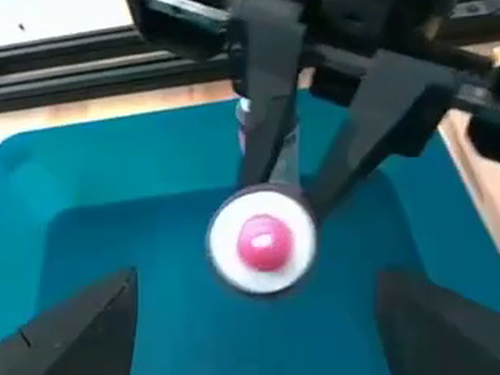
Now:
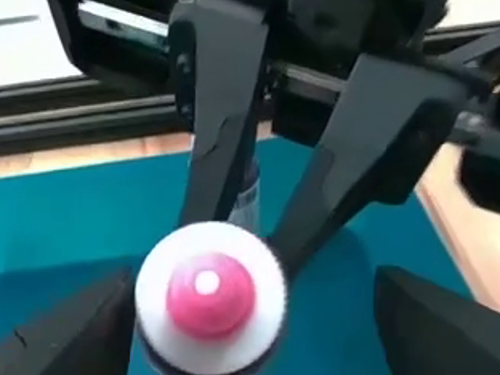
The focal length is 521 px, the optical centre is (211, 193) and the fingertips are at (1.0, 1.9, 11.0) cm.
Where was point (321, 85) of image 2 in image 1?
[350, 63]
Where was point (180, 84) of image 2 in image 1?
[233, 63]
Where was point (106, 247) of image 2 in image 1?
[162, 186]
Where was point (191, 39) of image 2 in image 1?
[244, 32]
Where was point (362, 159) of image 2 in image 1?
[378, 131]
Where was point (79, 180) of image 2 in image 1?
[137, 126]
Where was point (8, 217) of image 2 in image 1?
[76, 159]
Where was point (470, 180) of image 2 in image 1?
[475, 135]
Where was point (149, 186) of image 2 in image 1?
[200, 132]
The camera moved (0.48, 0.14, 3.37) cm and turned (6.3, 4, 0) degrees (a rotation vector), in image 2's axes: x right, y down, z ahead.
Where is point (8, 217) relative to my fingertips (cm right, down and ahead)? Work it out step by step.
Match in image 1: (76, 159)
Lens distortion: small
Without the rotation = (76, 159) rotated by (-6.3, -4, 0) degrees = (37, 216)
Shift in x = 37 - 8 = 29 px
Pixels from centre = 37 - 211 = -174 px
Depth = (focal length · move right - pixels from centre · move ahead) / shift = (521 · 0.48 - (-174) · 3.37) / 29 = (250.08 - (-586.38)) / 29 = 836.46 / 29 = 28.8 cm
Right of the camera = (x - centre x) · depth / focal length = (8 - 211) · 28.8 / 521 = -11.2 cm
Down from the camera = (y - centre y) · depth / focal length = (217 - 193) · 28.8 / 521 = 1.3 cm
From the fingertips = (right, down, depth) - fingertips = (-11.2, 1.3, 28.8) - (1.0, 1.9, 11.0) = (-12.2, -0.6, 17.8) cm
Would closing now pinch that exact spot? no
